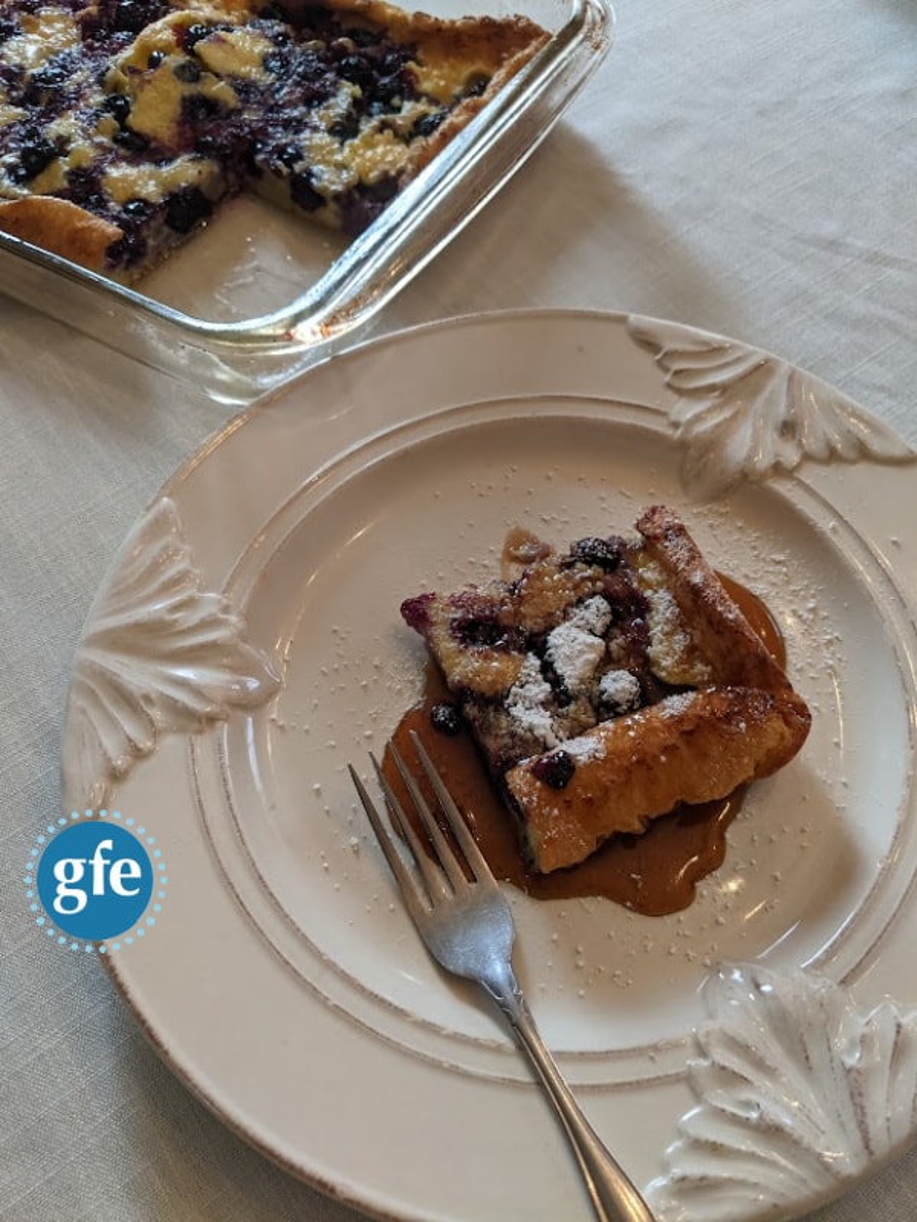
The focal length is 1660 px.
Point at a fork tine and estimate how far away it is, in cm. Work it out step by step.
Position in the image: (392, 851)
Edge pixels: (350, 764), (422, 918)
Size in pixels = sqrt((422 - 350)**2 + (918 - 764)**2) = 170 px
Physical size ~ 4.6 cm
Distance = focal length * physical size / size in pixels = 1660 * 4.6 / 170 = 44.9 cm
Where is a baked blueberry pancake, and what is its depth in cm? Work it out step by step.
Position in the image: (610, 686)
Edge pixels: (405, 619), (809, 723)
Size in pixels = sqrt((809 - 405)**2 + (723 - 619)**2) = 417 px
Physical size ~ 11.8 cm
Distance = focal length * physical size / size in pixels = 1660 * 11.8 / 417 = 47.0 cm
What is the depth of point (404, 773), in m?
0.465
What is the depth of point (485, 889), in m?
0.444
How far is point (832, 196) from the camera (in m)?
0.620
